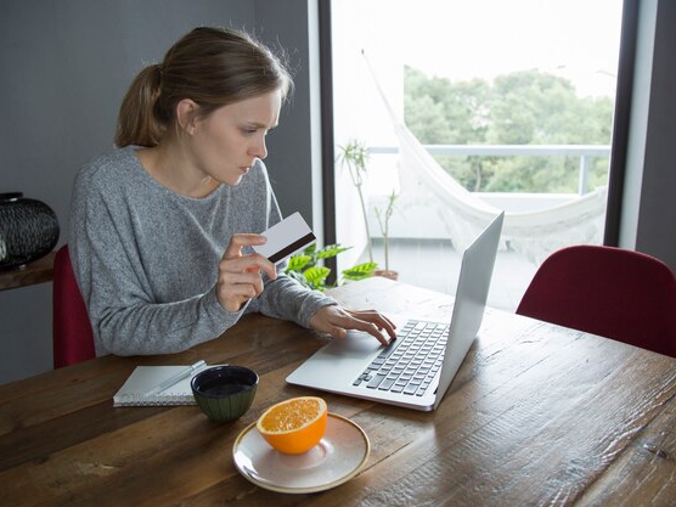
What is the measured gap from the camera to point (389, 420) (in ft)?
2.82

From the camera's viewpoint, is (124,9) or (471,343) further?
(124,9)

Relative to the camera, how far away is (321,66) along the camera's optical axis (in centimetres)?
260

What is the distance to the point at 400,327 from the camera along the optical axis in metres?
1.21

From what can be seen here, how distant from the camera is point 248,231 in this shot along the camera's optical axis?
1.44 metres

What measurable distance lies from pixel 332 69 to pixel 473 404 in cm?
203

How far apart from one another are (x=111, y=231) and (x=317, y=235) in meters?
1.62

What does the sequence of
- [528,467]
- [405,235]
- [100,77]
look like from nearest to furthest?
[528,467]
[100,77]
[405,235]

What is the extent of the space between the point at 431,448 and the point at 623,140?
5.51 feet

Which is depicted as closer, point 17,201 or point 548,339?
point 548,339

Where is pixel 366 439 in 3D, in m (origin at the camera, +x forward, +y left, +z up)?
(0.76, -0.04, -0.25)

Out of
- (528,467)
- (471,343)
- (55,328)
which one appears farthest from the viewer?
(55,328)

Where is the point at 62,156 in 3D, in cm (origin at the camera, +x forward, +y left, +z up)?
(217, 105, 37)

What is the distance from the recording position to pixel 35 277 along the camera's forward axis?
1.85 metres

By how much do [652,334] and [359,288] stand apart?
0.69 metres

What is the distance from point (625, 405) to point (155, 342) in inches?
31.5

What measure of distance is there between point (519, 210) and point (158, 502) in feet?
6.81

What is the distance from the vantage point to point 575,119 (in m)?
2.24

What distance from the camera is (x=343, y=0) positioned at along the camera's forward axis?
2.62 meters

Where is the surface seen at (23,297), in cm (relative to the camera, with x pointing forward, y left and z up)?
(216, 120, -17)

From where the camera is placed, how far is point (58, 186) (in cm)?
217

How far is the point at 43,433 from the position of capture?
829 mm
